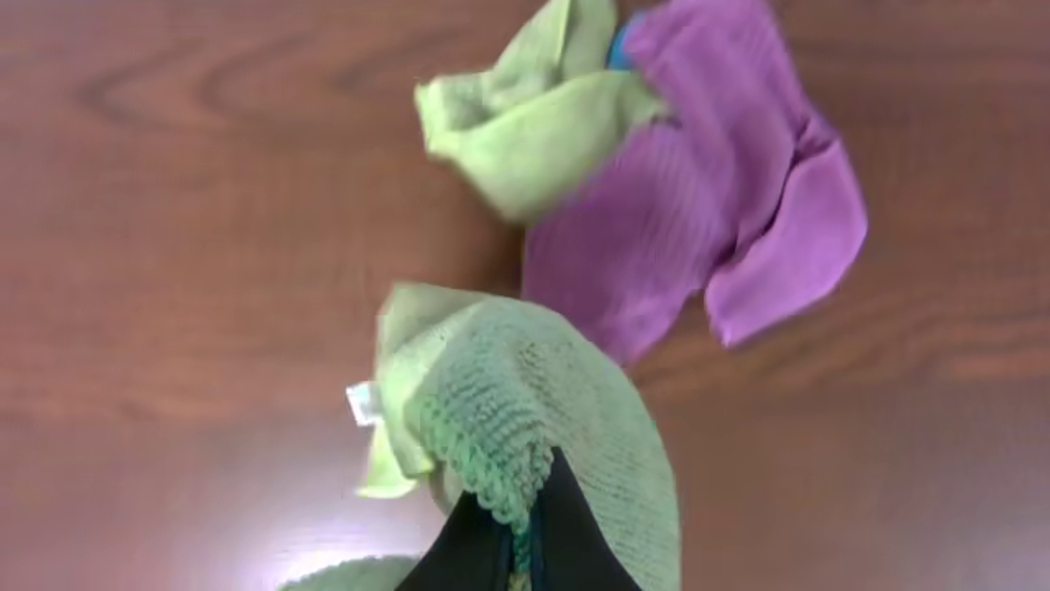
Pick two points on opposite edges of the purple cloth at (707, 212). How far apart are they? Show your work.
Real size ≈ 22.8 cm
Edge pixels: (634, 358), (786, 56)
Size in pixels = √((786 - 634)² + (358 - 56)²) = 338 px
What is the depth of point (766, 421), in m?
0.369
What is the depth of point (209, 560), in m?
0.363
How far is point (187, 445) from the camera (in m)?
0.374
